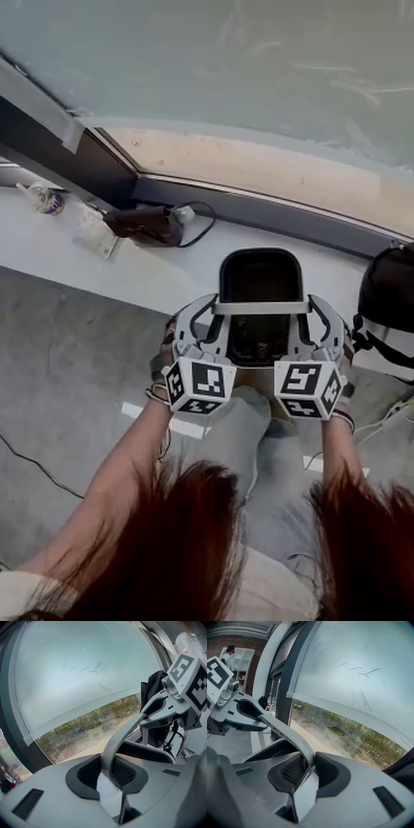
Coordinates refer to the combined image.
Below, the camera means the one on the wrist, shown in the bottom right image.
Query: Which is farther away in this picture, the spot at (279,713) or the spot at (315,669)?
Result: the spot at (279,713)
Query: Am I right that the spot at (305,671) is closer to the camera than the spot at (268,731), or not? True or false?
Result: true
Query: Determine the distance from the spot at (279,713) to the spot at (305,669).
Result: 40.9 cm
